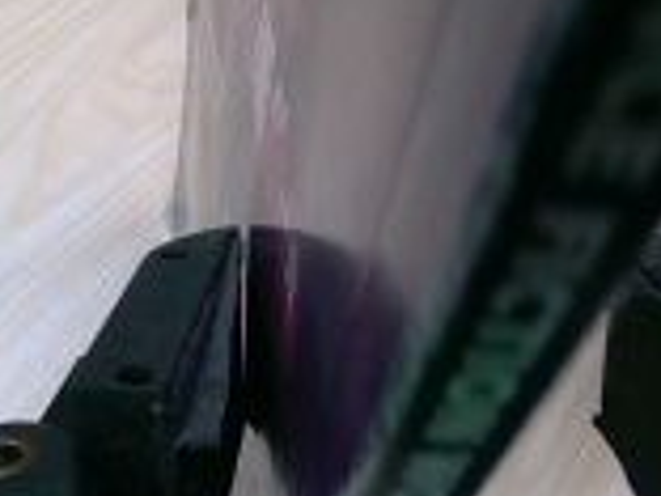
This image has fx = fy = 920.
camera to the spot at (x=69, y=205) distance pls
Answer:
31.0 centimeters
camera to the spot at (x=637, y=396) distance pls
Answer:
9.5 centimeters
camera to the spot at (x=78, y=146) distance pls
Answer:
32.7 centimeters
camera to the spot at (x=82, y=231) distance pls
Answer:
30.4 centimeters
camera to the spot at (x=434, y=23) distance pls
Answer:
6.0 centimeters
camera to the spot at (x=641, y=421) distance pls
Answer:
9.3 centimeters
